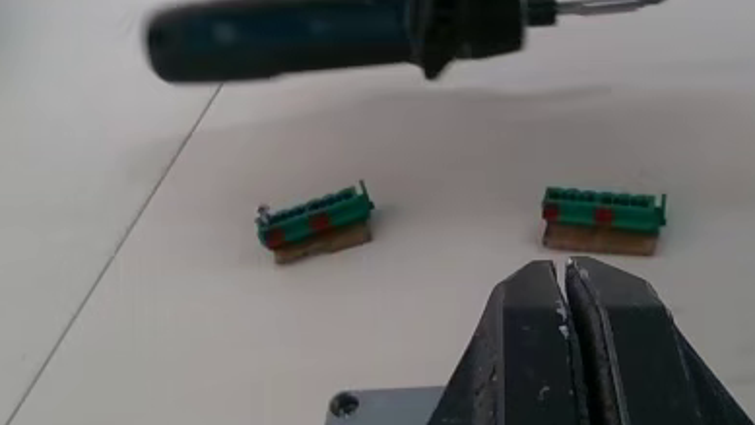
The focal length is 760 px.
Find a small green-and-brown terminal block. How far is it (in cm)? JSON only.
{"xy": [328, 224], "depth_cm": 30.4}
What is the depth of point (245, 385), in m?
0.266
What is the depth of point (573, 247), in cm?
29.1
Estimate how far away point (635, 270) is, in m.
0.282
